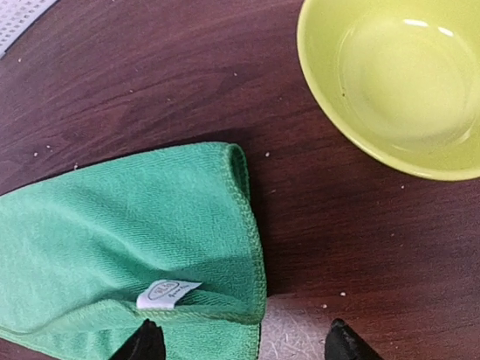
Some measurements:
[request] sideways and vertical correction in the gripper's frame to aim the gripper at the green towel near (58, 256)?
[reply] 5.6 inches to the left, 1.9 inches down.
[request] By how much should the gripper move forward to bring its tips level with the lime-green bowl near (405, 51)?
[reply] 3.4 inches.
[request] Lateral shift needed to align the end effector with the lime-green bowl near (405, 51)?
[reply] 3.5 inches to the right.
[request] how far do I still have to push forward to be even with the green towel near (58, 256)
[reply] 3.6 inches.
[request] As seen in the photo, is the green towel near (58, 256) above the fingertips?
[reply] Yes.
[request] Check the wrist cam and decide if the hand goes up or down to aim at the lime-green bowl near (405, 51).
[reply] Up.
